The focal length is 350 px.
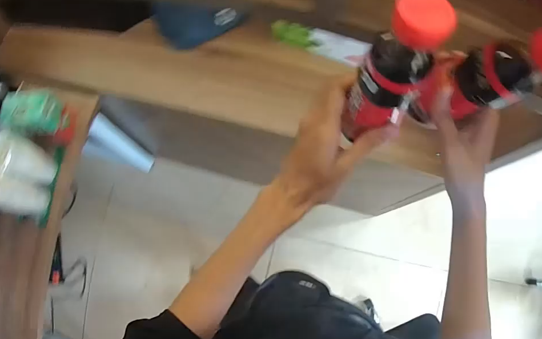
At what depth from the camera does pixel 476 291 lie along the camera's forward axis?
1.040 feet

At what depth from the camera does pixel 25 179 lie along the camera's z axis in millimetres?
683

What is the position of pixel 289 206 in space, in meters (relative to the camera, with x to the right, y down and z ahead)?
(0.017, 0.035, 0.334)

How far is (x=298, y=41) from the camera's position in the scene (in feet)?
2.575

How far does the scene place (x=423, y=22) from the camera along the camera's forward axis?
6.45 inches

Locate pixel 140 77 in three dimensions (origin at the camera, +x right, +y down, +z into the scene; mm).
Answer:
(-329, -226, 808)

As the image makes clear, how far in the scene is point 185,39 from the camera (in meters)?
0.813

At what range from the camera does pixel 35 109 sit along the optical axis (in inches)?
25.44

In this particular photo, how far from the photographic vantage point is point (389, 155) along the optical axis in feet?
2.479

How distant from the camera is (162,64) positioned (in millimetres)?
816

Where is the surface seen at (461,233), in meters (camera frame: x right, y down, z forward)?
(0.198, 0.067, 0.324)

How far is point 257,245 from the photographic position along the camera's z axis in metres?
0.336
